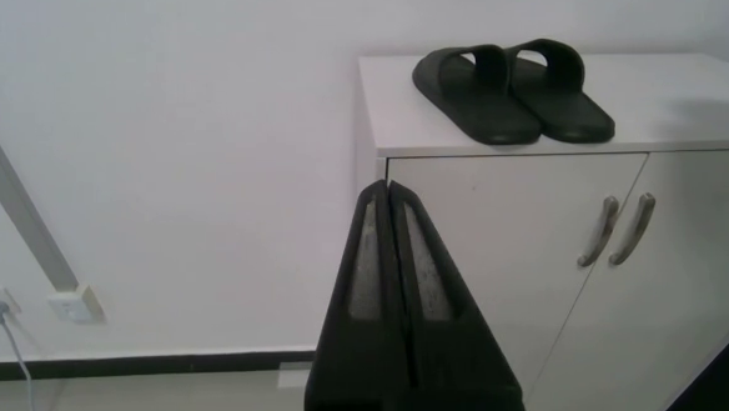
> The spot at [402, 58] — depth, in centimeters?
54.5 cm
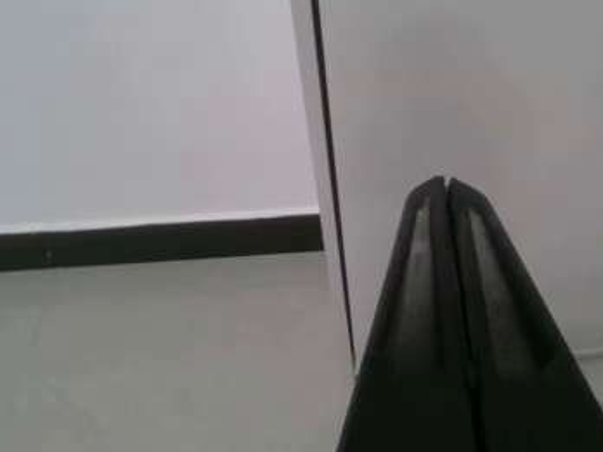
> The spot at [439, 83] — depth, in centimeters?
26.1 cm
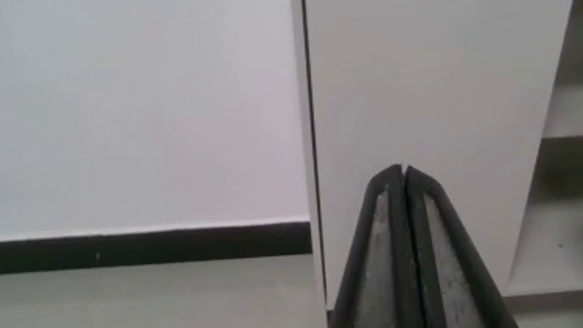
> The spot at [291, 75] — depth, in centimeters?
71.3 cm
